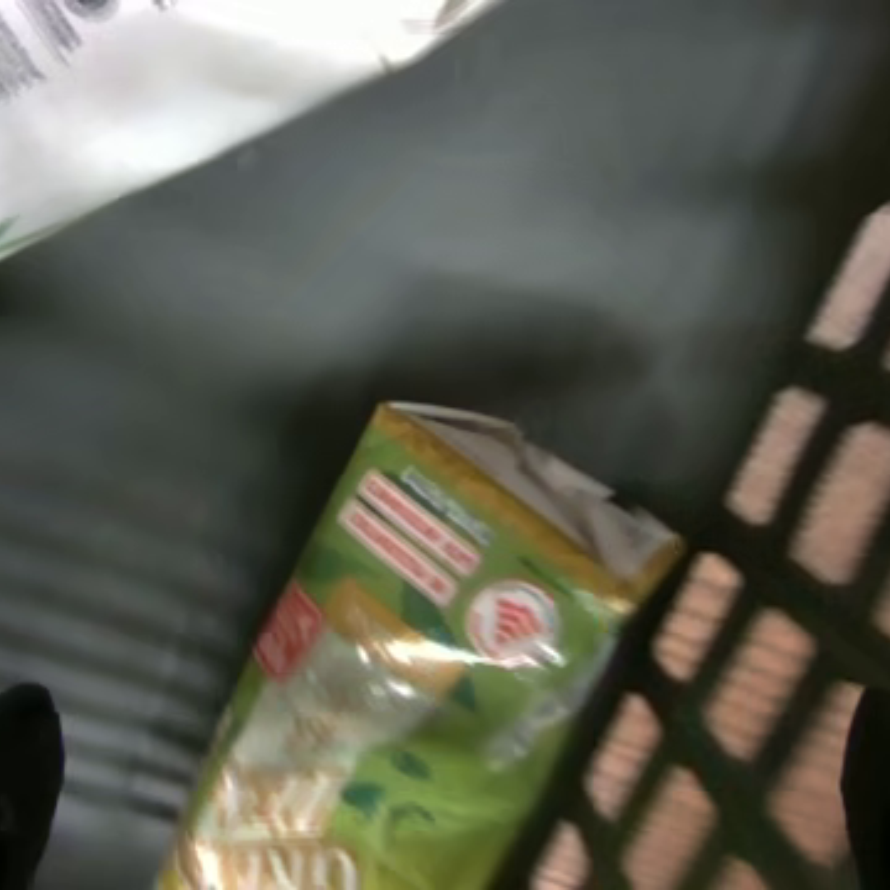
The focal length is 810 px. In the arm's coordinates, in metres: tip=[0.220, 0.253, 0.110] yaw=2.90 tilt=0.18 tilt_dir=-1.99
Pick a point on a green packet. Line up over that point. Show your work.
Green packet: at (475, 577)
Where the gripper would land: (423, 541)
Error right in the image ~ 0.010 m
Error up in the image ~ -0.006 m
Image right, in the arm's axes = (cos(yaw), sin(yaw)) = (cos(2.90), sin(2.90)) = (-0.971, 0.239)
Image up, in the arm's axes = (-sin(yaw), cos(yaw)) = (-0.239, -0.971)
Move = error right * image right + error up * image up = 0.010 * (-0.971, 0.239) + (-0.006) * (-0.239, -0.971) = (-0.008, 0.008) m
Target = tip + move = (0.220, 0.253) + (-0.008, 0.008) = (0.212, 0.261) m
Distance to move = sqrt((-0.008)**2 + 0.008**2) = 0.011 m
Already lined up (within 0.02 m)? 0.011 < 0.02, so yes
